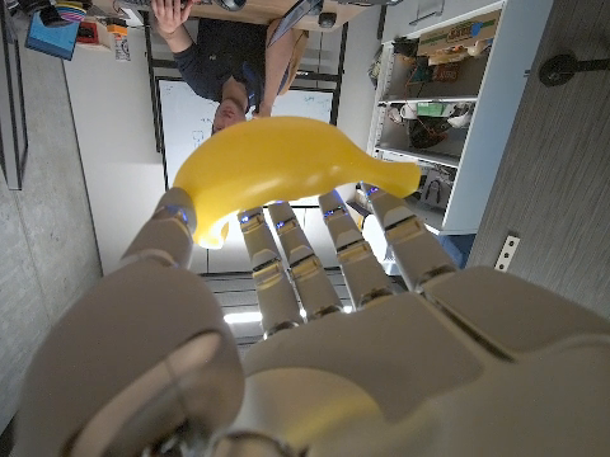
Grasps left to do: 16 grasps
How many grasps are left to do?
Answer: 16 grasps
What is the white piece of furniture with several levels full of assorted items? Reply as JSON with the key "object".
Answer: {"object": "shelving unit"}
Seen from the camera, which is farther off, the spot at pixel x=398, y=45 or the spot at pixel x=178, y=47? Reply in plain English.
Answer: The spot at pixel x=398, y=45 sits farther back.
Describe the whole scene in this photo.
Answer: A robotic hand with metallic fingers is holding a yellow banana-shaped object in an indoor workspace. The view is upside down, with a person in a dark shirt near a table at the top of the image. Behind them are a whiteboard and, to the right, white shelves filled with assorted items.
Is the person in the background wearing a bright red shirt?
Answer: No, the shirt is dark.
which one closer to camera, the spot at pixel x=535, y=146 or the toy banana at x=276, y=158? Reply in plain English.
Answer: The toy banana at x=276, y=158 is nearer the lens.
